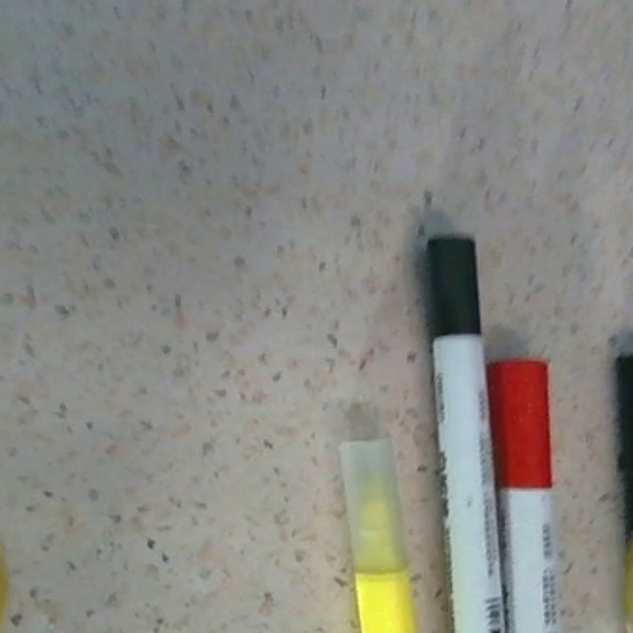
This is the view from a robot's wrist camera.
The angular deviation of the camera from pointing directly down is 20 degrees.
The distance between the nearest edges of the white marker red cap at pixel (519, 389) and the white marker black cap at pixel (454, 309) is 11 mm.
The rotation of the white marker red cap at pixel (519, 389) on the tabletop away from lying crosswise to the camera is 90 degrees.
